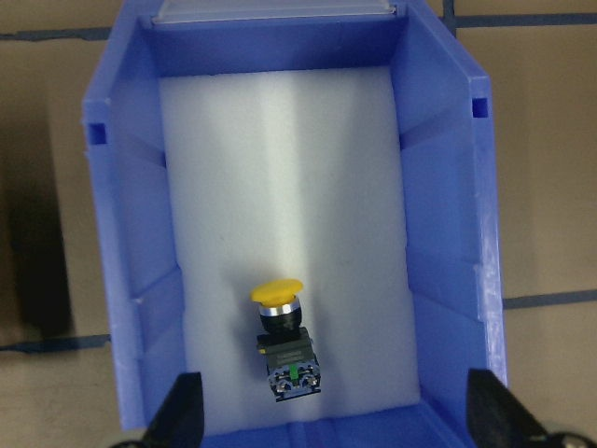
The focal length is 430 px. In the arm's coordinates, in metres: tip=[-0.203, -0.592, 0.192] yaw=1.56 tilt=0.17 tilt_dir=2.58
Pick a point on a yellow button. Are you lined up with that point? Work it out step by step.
Yellow button: at (284, 341)
Where the gripper would land: (300, 315)
Gap right in the image ≈ -0.011 m
Gap up in the image ≈ -0.018 m
Image right, in the arm's axes = (cos(yaw), sin(yaw)) = (cos(1.56), sin(1.56)) = (0.011, 1.000)
Image up, in the arm's axes = (-sin(yaw), cos(yaw)) = (-1.000, 0.011)
Move = gap right × image right + gap up × image up = -0.011 × (0.011, 1.000) + (-0.018) × (-1.000, 0.011) = (0.018, -0.011) m
Target = tip + move = (-0.203, -0.592) + (0.018, -0.011) = (-0.185, -0.603) m
Distance to move = √(0.018² + (-0.011)²) = 0.021 m
Lined up (within 0.02 m)? 0.021 ≥ 0.02, so no
